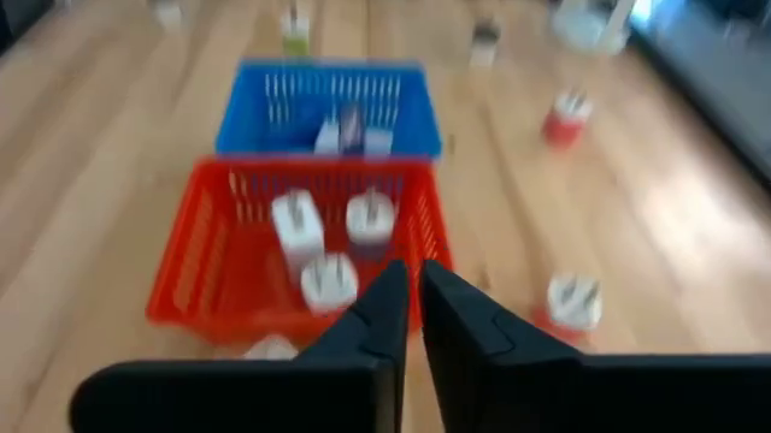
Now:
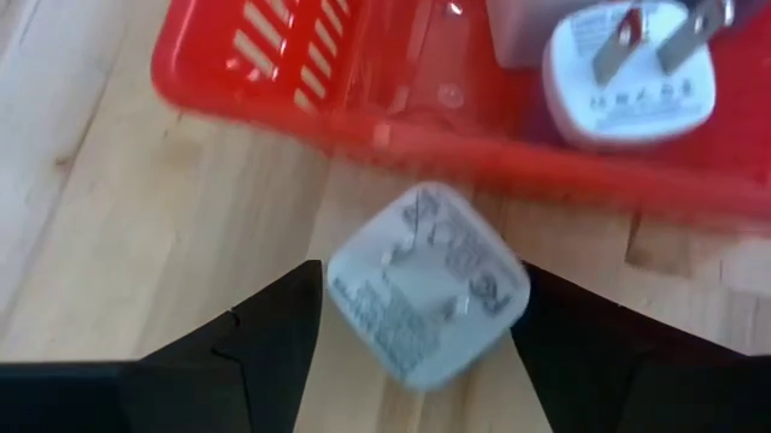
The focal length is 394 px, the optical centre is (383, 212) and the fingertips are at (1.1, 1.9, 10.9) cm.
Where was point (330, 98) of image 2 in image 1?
[214, 310]
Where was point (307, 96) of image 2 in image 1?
[203, 311]
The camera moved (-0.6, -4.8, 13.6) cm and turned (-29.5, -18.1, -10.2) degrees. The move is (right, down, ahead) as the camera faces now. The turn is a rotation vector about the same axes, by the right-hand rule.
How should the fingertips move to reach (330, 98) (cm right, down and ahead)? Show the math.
In image 1: (214, 310)
Lens distortion: small, but the parallax is too slight for a reliable depth
Depth by eye: about 12.0 cm
Right of the camera = (x - centre x) * depth / focal length = (330 - 383) * 12.0 / 394 = -1.6 cm
Down from the camera = (y - centre y) * depth / focal length = (98 - 212) * 12.0 / 394 = -3.5 cm
Offset = (right, down, depth) - fingertips = (-1.6, -3.5, 12.0) - (1.1, 1.9, 10.9) = (-2.7, -5.4, 1.1) cm
Is that point where the fingertips would close? no
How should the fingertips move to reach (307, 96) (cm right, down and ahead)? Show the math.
In image 1: (203, 311)
Lens distortion: small, but the parallax is too slight for a reliable depth
Depth by eye: about 11.1 cm
Right of the camera = (x - centre x) * depth / focal length = (307 - 383) * 11.1 / 394 = -2.1 cm
Down from the camera = (y - centre y) * depth / focal length = (96 - 212) * 11.1 / 394 = -3.3 cm
Offset = (right, down, depth) - fingertips = (-2.1, -3.3, 11.1) - (1.1, 1.9, 10.9) = (-3.2, -5.2, 0.2) cm
Is that point where the fingertips would close? no
